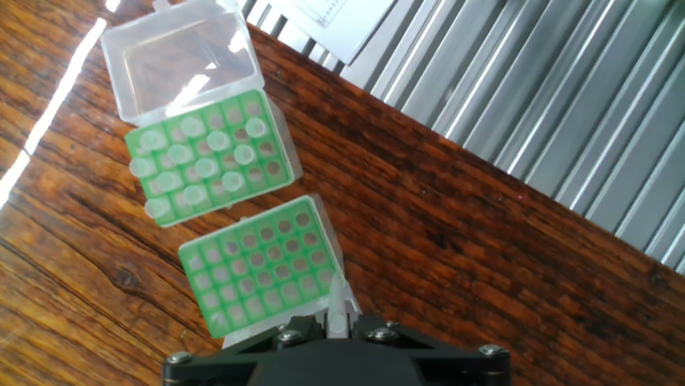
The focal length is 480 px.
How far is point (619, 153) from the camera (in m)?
0.54
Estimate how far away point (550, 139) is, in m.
0.54
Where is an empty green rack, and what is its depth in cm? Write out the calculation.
Position in the image: (262, 267)
Opposite edges: (246, 219), (283, 311)
Size in the image = √((283 − 246)² + (311 − 219)²) = 99 px
Physical size ≈ 8.4 cm
Depth = focal length × physical size / size in the image = 480 × 8.4 / 99 = 40.7 cm
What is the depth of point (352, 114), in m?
0.54
